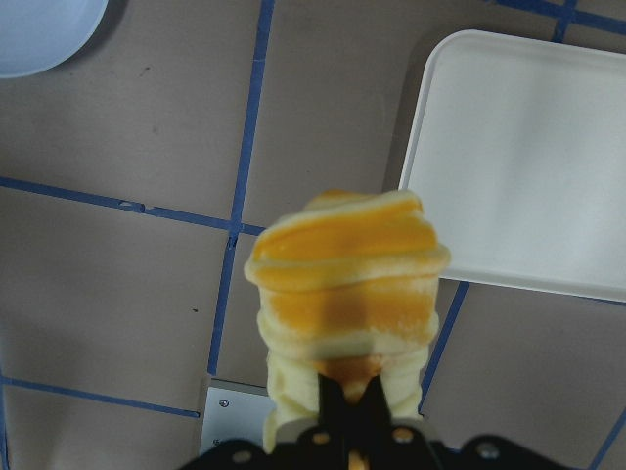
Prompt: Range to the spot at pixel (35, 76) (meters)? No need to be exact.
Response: ~0.39m

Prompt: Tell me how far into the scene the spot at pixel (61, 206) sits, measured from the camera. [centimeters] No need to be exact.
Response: ~44cm

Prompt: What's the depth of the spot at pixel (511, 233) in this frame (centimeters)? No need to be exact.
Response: ~44cm

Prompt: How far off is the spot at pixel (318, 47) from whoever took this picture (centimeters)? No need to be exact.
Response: ~38cm

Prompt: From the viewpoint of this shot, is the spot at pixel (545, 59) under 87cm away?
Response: Yes

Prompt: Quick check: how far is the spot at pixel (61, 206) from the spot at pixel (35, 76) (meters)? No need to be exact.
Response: ~0.12m

